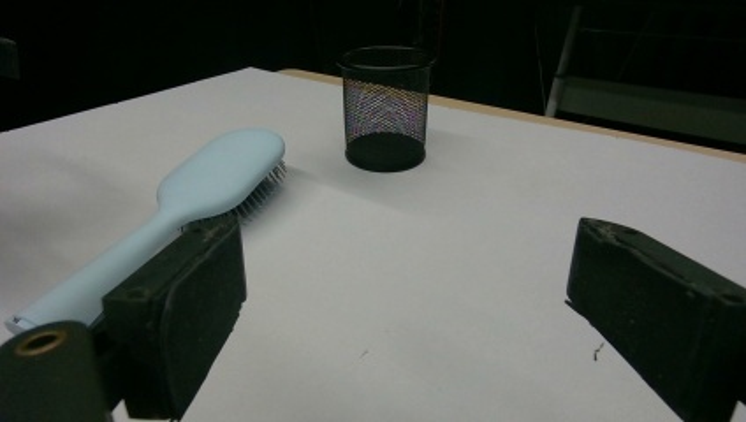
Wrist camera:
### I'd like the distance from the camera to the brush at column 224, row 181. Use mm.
Seen from the camera, the brush at column 224, row 181 lies at a depth of 278 mm.

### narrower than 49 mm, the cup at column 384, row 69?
No.

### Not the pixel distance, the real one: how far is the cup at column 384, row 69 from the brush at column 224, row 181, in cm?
Between the cup at column 384, row 69 and the brush at column 224, row 181, the distance is 15.3 cm.

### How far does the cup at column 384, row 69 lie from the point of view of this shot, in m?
In camera coordinates, the cup at column 384, row 69 has a depth of 0.307 m.

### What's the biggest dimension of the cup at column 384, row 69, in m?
The real-world length of the cup at column 384, row 69 comes to approximately 0.124 m.

